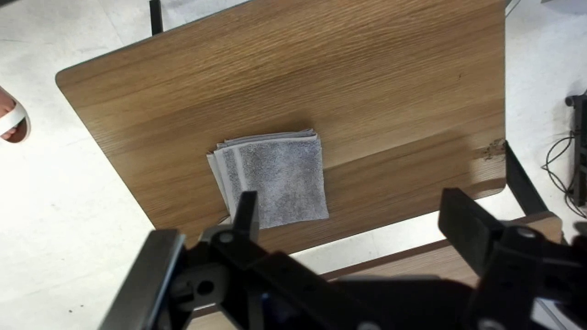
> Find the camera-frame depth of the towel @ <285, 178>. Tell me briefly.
The towel @ <285, 178> is at a depth of 53.2 cm.
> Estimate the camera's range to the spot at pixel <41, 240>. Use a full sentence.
The camera sees the spot at pixel <41, 240> at a depth of 148.5 cm.
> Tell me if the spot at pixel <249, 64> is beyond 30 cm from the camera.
Yes.
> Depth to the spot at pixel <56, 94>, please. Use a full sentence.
The range from the camera to the spot at pixel <56, 94> is 119.4 cm.
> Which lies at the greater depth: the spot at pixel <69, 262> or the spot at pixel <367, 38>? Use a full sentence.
For the spot at pixel <69, 262> versus the spot at pixel <367, 38>, the deeper object is the spot at pixel <69, 262>.
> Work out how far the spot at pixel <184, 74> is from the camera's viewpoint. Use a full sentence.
From the viewpoint of this photo, the spot at pixel <184, 74> is 48.4 cm away.
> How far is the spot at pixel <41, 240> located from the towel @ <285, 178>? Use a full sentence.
Going straight from the spot at pixel <41, 240> to the towel @ <285, 178> covers 149.0 cm.
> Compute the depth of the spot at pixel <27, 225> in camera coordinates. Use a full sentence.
The distance between the lens and the spot at pixel <27, 225> is 144.3 cm.
